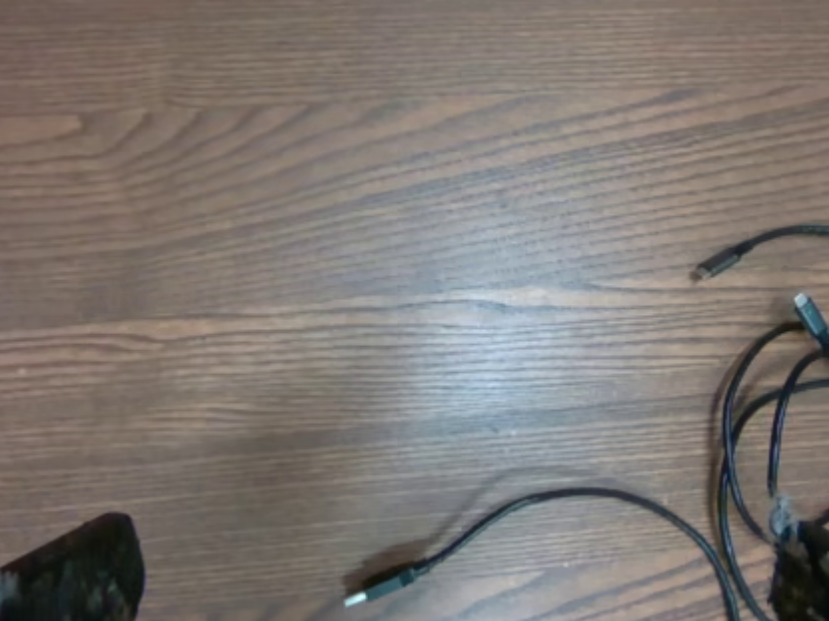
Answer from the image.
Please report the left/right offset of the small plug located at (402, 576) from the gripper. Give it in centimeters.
That's 3.3 centimeters to the left.
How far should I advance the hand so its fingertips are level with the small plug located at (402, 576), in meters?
About 0.183 meters along the axis.
